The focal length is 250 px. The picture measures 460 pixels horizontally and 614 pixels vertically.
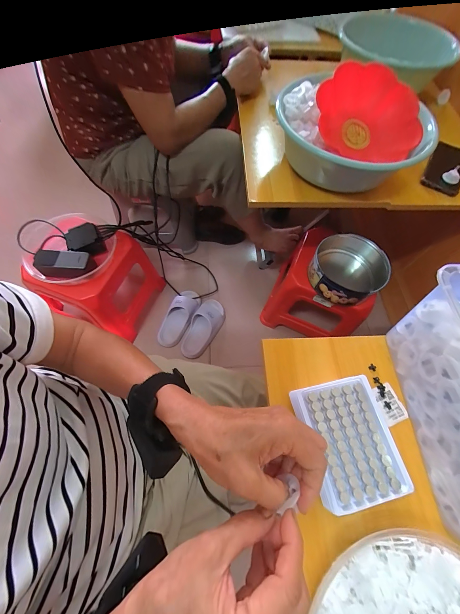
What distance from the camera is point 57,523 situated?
0.221 meters

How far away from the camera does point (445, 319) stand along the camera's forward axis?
0.282 meters

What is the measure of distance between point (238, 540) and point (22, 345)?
0.240m

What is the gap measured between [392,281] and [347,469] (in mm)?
941

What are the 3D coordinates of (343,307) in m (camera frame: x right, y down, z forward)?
(0.320, 0.003, 0.703)

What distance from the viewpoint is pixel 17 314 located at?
9.04 inches

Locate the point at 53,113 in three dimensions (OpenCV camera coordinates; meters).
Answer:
(-0.389, -0.426, 0.546)

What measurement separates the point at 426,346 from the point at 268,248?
728mm

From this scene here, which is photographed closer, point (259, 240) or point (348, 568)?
point (348, 568)

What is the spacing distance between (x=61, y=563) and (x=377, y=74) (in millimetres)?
844

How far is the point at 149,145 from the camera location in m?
0.600

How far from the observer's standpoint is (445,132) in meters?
0.620

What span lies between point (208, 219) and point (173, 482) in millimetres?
966

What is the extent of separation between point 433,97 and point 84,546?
123.4cm

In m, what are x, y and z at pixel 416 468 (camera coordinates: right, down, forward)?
(0.235, 0.203, 0.313)

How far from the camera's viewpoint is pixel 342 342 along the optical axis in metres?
0.378

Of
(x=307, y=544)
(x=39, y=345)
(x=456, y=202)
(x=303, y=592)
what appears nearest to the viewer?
(x=303, y=592)

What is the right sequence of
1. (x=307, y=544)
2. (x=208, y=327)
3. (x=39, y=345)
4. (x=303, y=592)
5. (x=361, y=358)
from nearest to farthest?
(x=303, y=592)
(x=39, y=345)
(x=307, y=544)
(x=361, y=358)
(x=208, y=327)

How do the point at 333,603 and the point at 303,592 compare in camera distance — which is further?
the point at 333,603

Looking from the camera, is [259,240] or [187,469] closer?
[187,469]

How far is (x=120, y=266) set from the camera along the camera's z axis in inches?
30.83

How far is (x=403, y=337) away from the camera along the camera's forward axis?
345 millimetres

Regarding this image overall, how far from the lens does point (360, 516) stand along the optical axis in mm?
291
